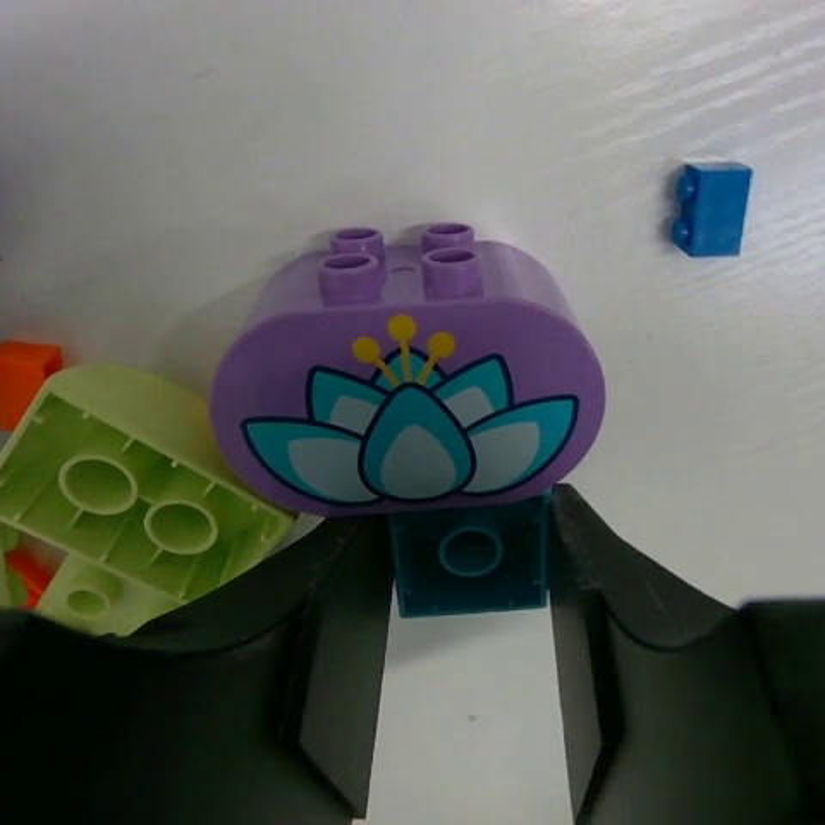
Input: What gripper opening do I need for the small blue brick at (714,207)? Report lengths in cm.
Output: 1.3 cm
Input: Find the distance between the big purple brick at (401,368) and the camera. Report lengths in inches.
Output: 4.0 in
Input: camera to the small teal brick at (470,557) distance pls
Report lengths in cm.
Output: 12.9 cm
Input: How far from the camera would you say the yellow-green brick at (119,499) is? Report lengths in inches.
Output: 4.8 in
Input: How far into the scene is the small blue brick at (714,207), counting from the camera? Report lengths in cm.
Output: 12.0 cm
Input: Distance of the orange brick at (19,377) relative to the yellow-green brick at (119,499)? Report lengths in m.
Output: 0.029 m
